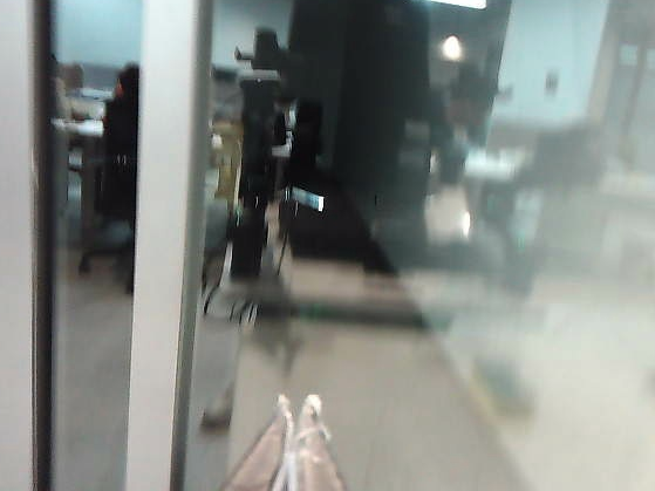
(1) left/right distance from the fingertips to the grey frame bar
Solution: Estimate: 5.0 inches to the left.
(2) How far must the end effector move forward until its tips are level with the grey frame bar?
Solution: 11.1 inches in the pointing direction.
